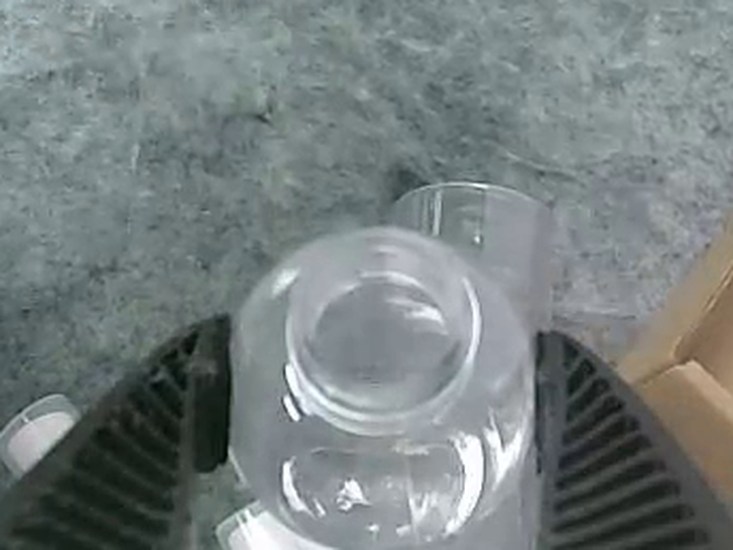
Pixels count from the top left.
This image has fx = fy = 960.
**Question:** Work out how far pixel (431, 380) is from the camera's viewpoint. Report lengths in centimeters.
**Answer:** Its depth is about 13.6 centimeters.

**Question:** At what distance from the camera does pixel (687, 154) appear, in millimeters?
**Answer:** 283 millimeters, roughly.

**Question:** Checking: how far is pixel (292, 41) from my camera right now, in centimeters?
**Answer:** About 27.0 centimeters from the camera.

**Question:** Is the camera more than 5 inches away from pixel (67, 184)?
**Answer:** yep

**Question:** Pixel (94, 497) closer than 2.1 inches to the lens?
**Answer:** nope

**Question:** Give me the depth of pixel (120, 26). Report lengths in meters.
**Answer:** Its depth is about 0.262 meters.

